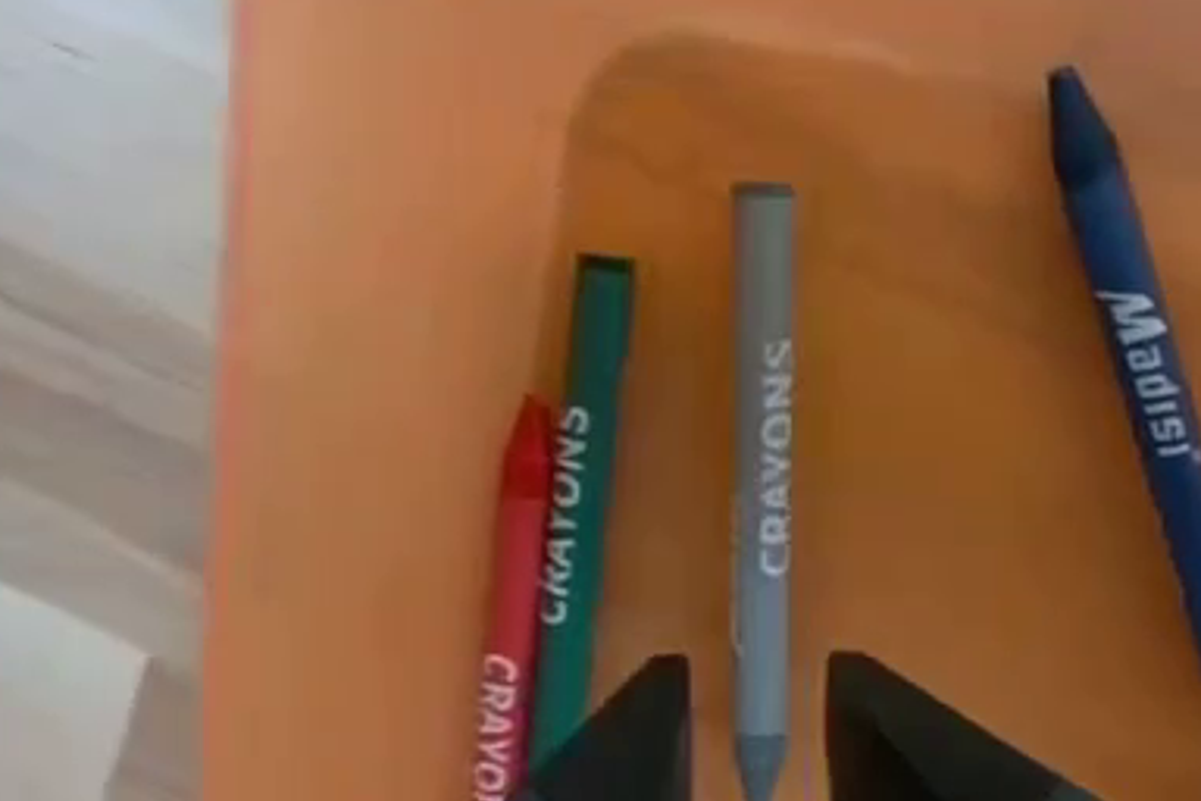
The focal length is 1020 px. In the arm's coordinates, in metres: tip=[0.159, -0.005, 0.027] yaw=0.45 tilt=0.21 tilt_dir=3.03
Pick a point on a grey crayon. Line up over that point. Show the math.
Grey crayon: pixel (761, 195)
Where the gripper would land: (791, 605)
Error right in the image ≈ -0.006 m
Error up in the image ≈ 0.054 m
Image right, in the arm's axes = (cos(yaw), sin(yaw)) = (cos(0.45), sin(0.45)) = (0.900, 0.435)
Image up, in the arm's axes = (-sin(yaw), cos(yaw)) = (-0.435, 0.900)
Move = error right * image right + error up * image up = -0.006 * (0.900, 0.435) + 0.054 * (-0.435, 0.900) = (-0.029, 0.046) m
Goal = tip + move = (0.159, -0.005) + (-0.029, 0.046) = (0.130, 0.041) m
Distance to move = sqrt((-0.029)^2 + 0.046^2) = 0.054 m
Already lined up (within 0.02 m)? 0.054 >= 0.02, so no
